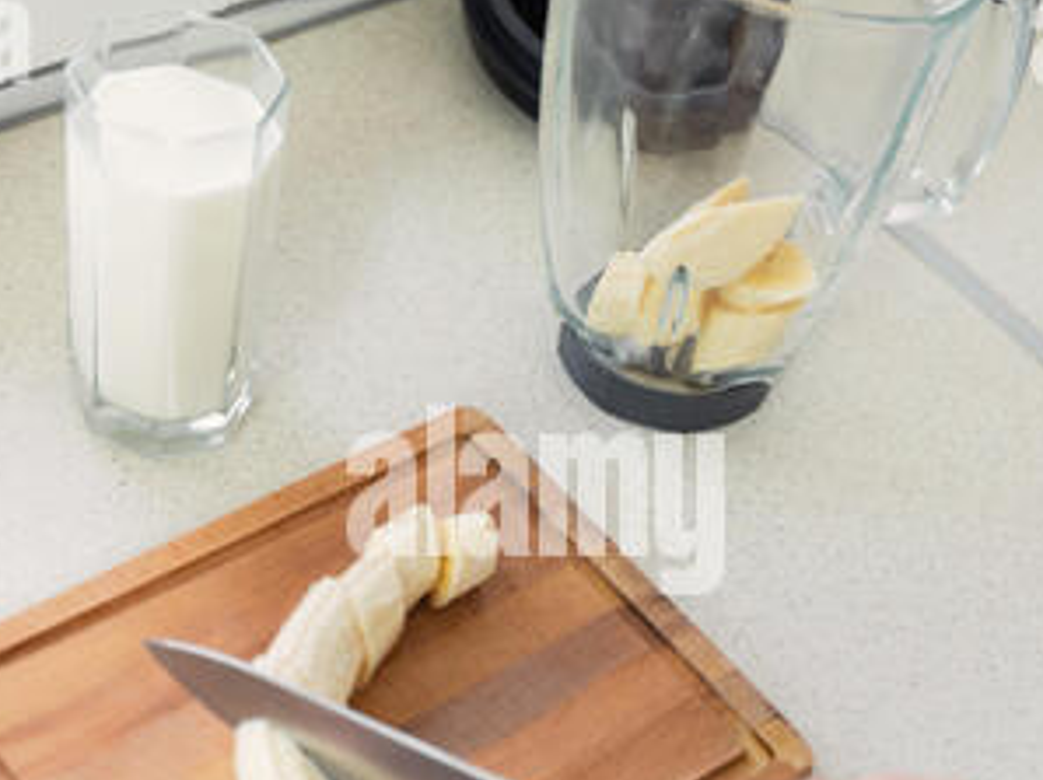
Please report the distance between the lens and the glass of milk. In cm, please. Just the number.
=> 95.3
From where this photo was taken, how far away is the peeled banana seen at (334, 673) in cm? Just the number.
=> 93.6
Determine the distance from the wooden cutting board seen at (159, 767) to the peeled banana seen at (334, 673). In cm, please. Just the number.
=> 6.5
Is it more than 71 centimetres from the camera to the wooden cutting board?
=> Yes.
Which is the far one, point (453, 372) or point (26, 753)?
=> point (453, 372)
